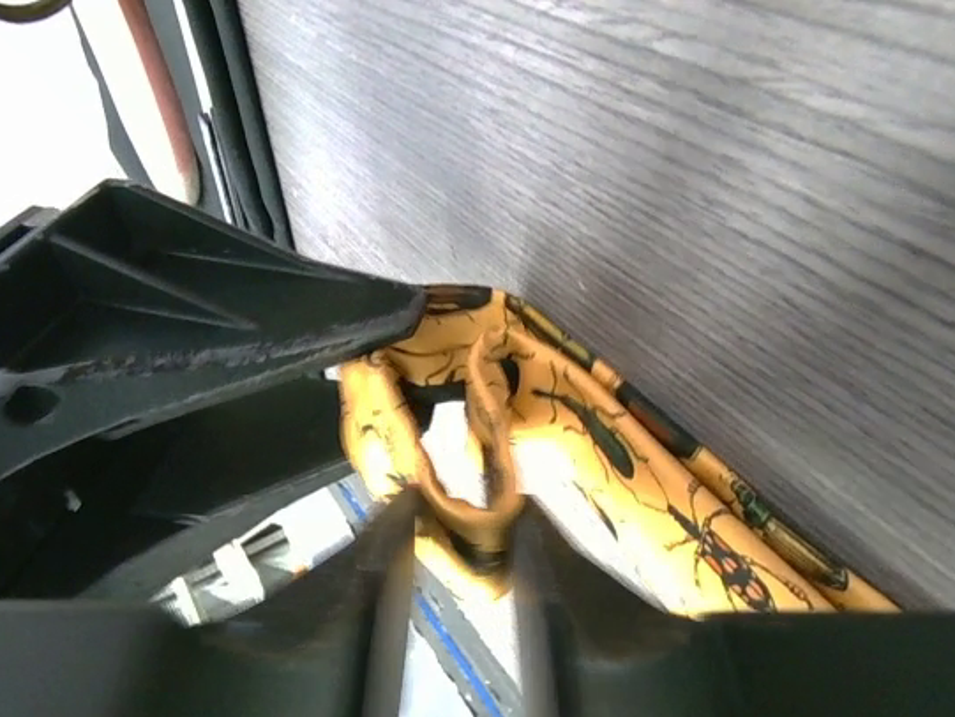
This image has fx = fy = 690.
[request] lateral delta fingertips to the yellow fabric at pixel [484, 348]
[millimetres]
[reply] I'd say 5 mm right.
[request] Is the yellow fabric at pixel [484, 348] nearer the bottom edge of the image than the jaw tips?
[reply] No.
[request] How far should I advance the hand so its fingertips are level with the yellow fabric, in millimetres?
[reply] Roughly 29 mm ahead of the tips.
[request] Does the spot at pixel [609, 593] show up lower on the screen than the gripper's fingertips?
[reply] Yes.
